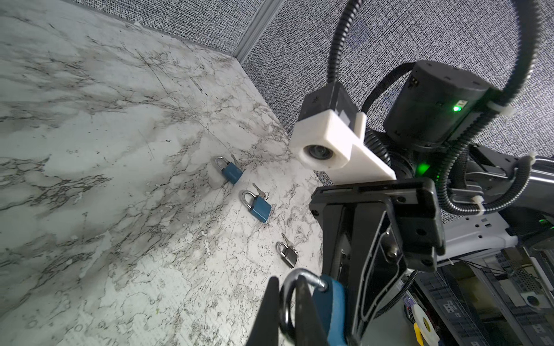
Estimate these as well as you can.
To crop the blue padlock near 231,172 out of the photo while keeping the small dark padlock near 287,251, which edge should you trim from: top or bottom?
Top.

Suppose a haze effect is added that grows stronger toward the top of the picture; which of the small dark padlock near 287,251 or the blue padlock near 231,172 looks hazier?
The blue padlock.

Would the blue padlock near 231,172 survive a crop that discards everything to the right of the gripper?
Yes.

